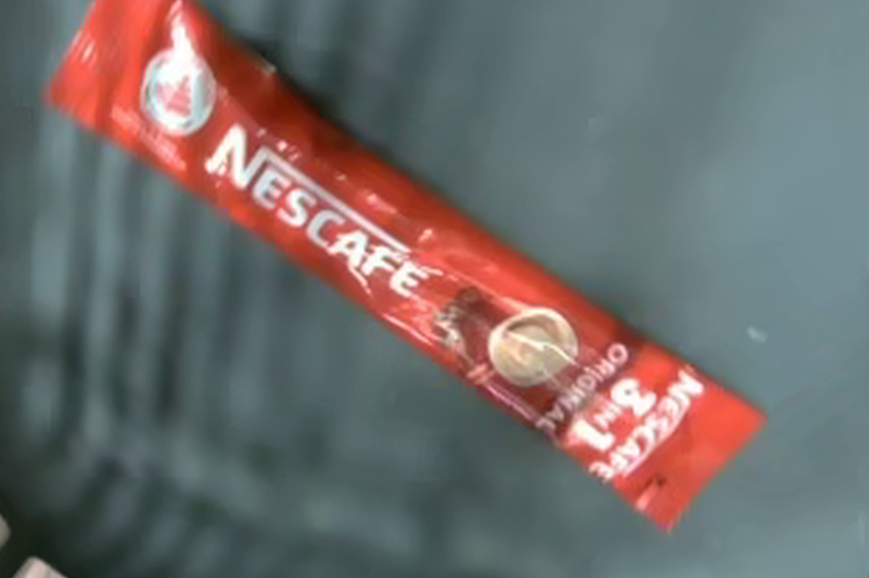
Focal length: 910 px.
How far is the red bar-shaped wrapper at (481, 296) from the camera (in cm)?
18.3
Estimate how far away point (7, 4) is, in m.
0.164
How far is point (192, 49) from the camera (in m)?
0.165
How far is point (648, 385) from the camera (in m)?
0.188
